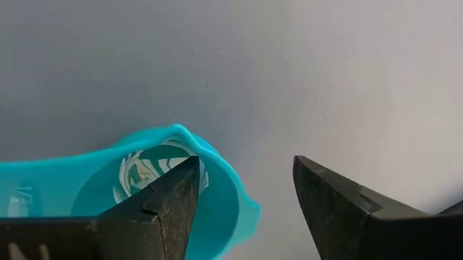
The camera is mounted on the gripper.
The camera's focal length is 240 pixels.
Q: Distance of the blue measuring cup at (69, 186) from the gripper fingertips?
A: 0.072 m
